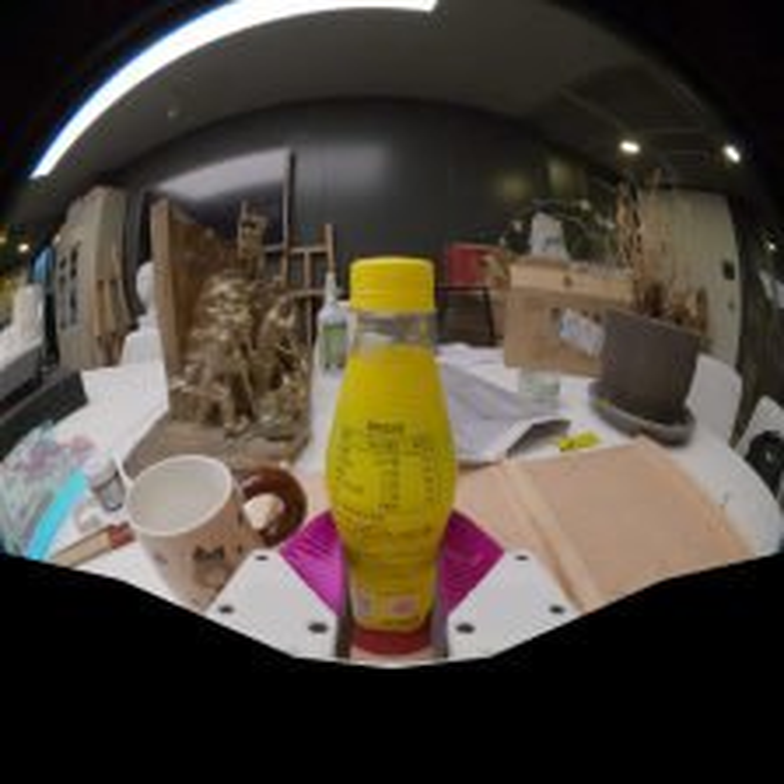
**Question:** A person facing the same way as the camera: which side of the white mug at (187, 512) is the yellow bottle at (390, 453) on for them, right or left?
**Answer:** right

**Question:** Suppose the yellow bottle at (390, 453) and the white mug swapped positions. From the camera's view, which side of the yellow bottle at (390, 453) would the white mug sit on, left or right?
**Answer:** right

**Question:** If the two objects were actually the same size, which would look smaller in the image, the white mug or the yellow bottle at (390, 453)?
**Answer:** the white mug

